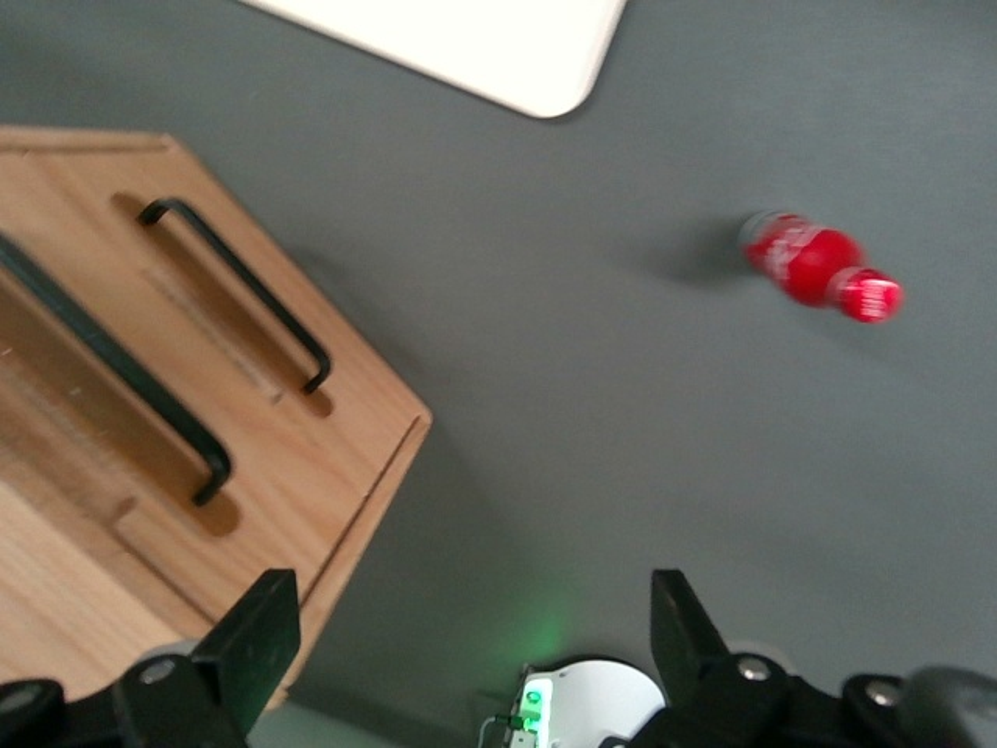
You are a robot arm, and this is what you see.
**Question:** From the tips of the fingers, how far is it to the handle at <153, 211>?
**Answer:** 38.1 centimetres

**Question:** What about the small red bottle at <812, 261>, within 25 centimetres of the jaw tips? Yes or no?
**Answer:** no

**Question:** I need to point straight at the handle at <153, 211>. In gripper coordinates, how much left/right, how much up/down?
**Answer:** 23.4 centimetres to the left / 13.2 centimetres up

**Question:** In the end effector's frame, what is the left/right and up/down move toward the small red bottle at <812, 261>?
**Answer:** 20.1 centimetres to the right / 9.6 centimetres up

